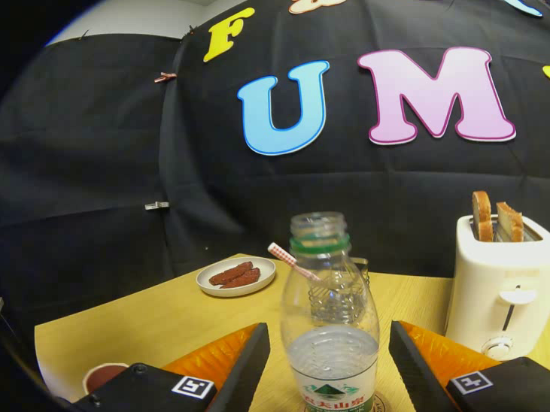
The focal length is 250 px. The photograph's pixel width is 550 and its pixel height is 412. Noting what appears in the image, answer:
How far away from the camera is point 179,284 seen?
59.8 cm

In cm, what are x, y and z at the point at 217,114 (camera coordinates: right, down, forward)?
(-22.5, -38.4, 84.1)

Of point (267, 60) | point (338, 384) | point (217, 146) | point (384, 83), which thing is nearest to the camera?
point (338, 384)

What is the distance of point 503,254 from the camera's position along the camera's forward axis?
13.6cm

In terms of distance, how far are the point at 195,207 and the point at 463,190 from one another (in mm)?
911

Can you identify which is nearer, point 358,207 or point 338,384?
point 338,384

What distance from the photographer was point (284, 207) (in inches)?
27.56

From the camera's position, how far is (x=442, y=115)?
15.80 inches

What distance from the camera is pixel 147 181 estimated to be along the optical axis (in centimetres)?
99.3

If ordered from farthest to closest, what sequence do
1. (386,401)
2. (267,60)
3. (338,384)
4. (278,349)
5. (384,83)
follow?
(267,60) > (384,83) > (278,349) > (386,401) > (338,384)

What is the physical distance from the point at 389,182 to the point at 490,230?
0.326m

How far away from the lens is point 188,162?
0.976 meters

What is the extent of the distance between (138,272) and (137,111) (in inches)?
31.97

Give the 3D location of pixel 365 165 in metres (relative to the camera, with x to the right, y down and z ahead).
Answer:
(0.202, -0.109, 0.530)

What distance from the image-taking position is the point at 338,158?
571mm

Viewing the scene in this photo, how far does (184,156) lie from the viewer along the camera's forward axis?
98.5cm

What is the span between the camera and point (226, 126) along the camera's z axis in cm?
81.7

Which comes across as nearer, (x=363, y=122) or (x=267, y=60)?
(x=363, y=122)

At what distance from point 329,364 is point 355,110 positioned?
57.8 cm

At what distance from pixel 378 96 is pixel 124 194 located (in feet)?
3.275

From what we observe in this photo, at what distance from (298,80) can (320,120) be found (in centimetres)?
17.2

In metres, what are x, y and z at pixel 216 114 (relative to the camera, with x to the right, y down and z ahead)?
(-0.232, -0.387, 0.847)

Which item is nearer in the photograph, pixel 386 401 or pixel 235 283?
pixel 386 401
